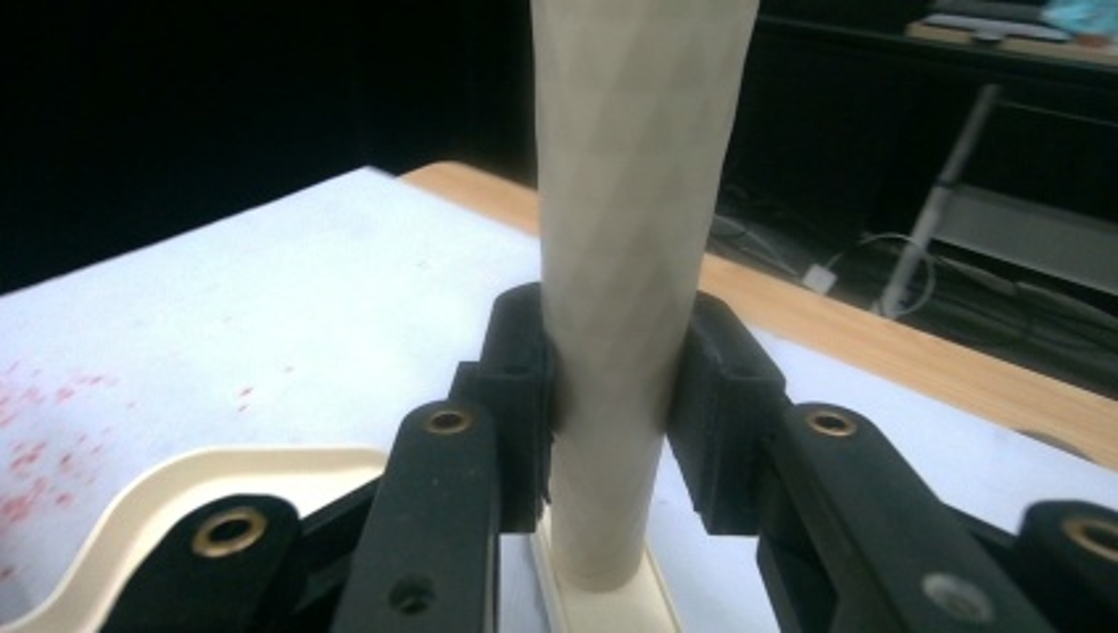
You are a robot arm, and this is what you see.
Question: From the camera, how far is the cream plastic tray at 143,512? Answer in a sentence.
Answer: Looking through the camera, the cream plastic tray at 143,512 is about 23.2 centimetres away.

